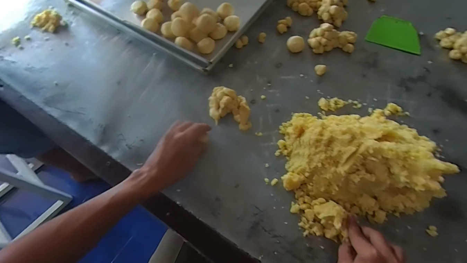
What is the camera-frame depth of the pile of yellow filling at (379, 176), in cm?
40.0
